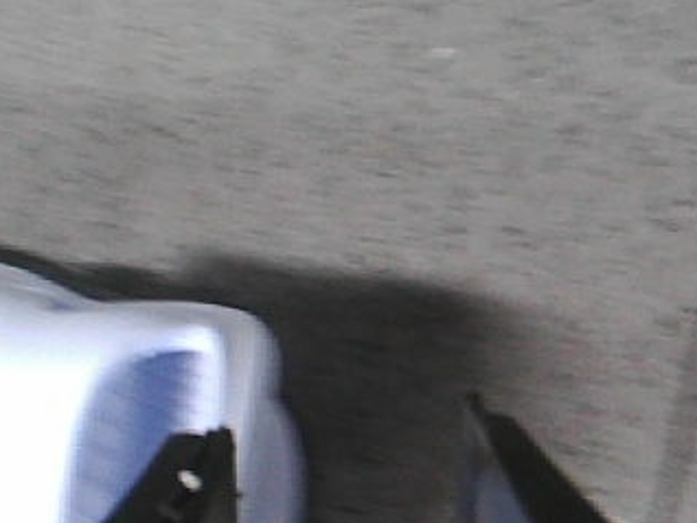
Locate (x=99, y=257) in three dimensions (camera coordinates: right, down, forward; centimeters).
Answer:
(-9.4, -0.2, 40.5)

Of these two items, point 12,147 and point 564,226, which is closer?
point 564,226

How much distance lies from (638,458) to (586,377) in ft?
0.076

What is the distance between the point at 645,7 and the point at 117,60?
8.65 inches

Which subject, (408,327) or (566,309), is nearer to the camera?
(566,309)

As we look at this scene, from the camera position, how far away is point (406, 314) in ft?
1.017

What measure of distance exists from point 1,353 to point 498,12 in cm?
16.6

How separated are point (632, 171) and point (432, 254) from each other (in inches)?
2.44

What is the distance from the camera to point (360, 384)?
0.316m

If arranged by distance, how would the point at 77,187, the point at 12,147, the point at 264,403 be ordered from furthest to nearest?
the point at 12,147 → the point at 77,187 → the point at 264,403

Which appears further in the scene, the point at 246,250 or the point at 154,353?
the point at 246,250

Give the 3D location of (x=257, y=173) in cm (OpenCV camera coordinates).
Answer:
(-3.0, -2.9, 35.8)

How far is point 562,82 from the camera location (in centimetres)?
29.0

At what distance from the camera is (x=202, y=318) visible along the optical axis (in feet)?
0.874

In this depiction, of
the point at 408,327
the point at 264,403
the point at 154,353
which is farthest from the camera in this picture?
the point at 408,327

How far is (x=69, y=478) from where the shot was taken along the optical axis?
25.7cm

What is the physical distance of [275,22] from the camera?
1.197 ft

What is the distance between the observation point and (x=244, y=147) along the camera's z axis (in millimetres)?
365

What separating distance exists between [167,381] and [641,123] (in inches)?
5.34

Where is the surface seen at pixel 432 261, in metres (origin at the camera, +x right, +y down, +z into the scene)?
(0.024, 0.000, 0.307)

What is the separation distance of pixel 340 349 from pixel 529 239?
69 millimetres

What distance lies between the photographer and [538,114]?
293 mm

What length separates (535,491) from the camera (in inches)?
3.79
